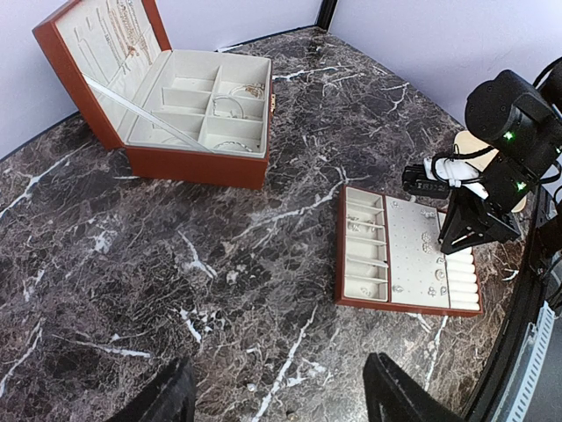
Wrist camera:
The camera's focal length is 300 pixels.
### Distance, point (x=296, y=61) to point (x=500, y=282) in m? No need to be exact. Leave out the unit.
0.57

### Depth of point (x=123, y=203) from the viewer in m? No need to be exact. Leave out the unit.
0.34

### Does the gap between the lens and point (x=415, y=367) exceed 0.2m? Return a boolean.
True

